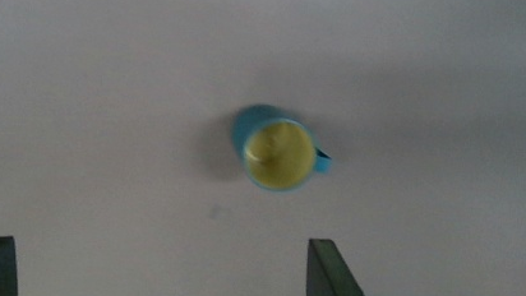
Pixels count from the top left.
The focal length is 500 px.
To be level with the cup @ 278,151, the gripper must still advance 16.9 in.
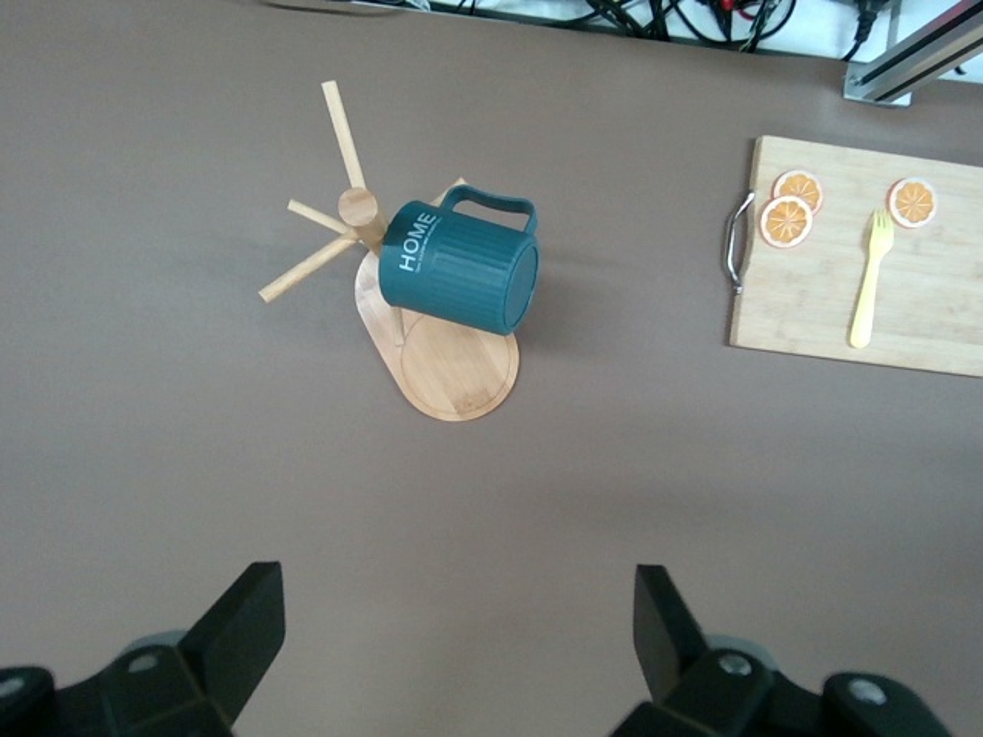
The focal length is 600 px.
To be level with the cup @ 455,267, the gripper must still advance 10.0 in.
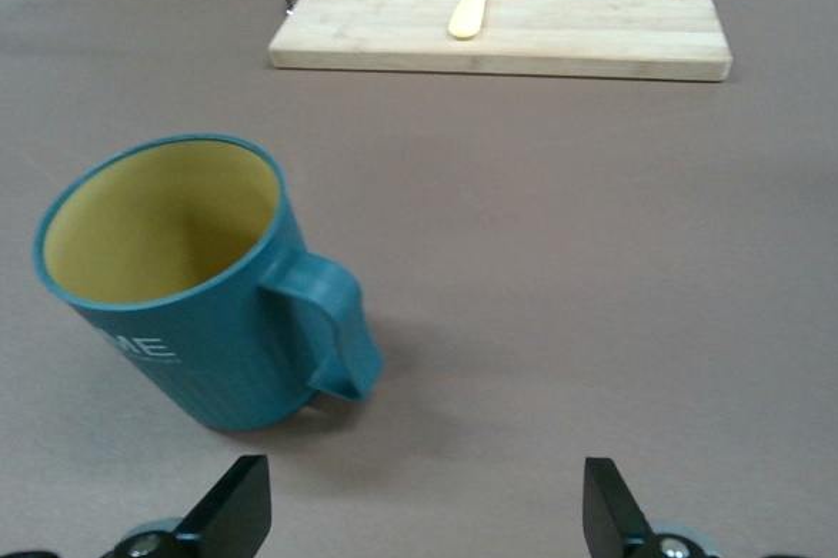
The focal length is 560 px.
To be level with the cup @ 173,246, the gripper must still advance 3.0 in.
